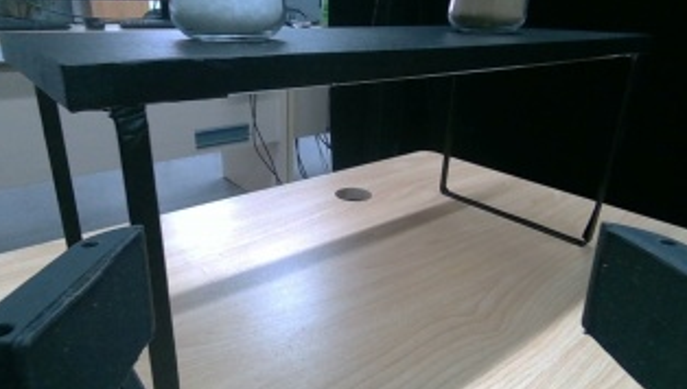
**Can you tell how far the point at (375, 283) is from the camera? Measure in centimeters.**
~54.4 cm.

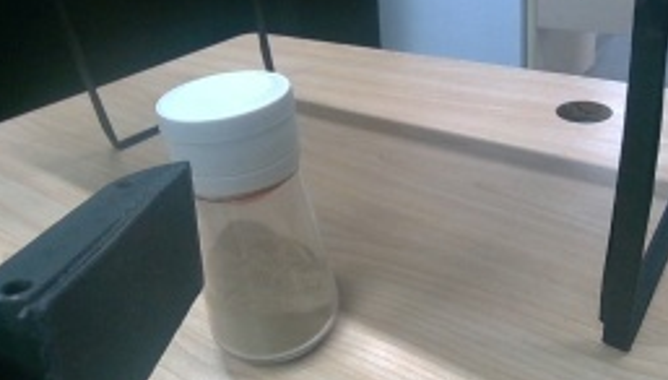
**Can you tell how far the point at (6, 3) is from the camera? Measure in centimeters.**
~103.8 cm.

